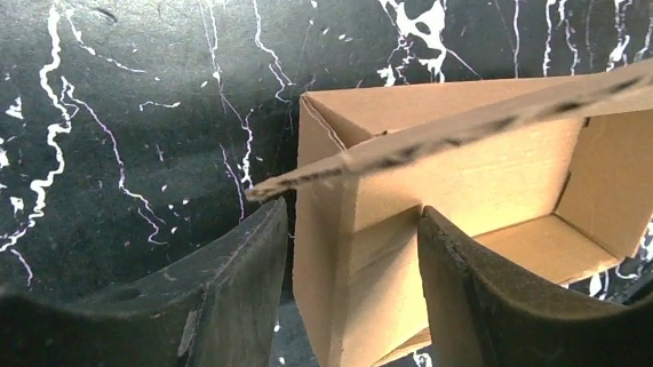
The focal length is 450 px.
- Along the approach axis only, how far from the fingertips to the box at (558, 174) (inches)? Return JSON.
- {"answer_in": 2.9}
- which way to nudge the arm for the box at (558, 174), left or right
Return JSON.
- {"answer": "right"}
